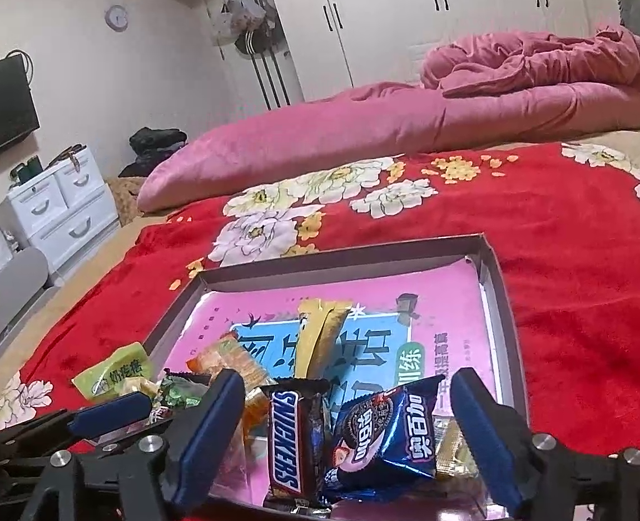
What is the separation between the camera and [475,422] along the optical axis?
0.08 m

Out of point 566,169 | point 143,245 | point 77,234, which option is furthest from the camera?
point 77,234

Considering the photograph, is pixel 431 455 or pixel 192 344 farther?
pixel 192 344

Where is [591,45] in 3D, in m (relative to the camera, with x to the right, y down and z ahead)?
(0.664, -0.571, 0.528)

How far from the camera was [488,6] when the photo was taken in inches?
68.53

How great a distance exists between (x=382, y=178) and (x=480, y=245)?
0.25 metres

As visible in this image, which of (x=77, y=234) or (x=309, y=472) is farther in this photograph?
(x=77, y=234)

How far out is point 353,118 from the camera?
0.65m

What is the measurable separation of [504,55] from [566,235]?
71.5 centimetres

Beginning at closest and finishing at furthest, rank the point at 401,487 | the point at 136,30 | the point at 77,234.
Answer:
the point at 401,487
the point at 77,234
the point at 136,30

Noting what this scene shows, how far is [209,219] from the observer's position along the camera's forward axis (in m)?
0.59

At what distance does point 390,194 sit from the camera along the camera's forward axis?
1.346ft

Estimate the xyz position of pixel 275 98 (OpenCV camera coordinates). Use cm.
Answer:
(-46.1, -159.9, 309.0)

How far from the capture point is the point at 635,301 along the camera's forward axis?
163 mm

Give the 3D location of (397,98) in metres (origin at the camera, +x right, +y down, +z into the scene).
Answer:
(0.159, -0.353, 0.667)

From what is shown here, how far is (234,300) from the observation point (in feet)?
1.14

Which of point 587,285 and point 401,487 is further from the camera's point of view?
point 587,285

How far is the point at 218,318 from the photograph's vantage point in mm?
332

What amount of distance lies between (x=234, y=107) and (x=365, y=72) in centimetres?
153.4

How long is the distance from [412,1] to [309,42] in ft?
2.74

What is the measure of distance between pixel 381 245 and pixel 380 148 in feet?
1.19

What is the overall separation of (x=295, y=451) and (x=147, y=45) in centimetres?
303.3

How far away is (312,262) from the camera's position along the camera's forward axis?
328 millimetres
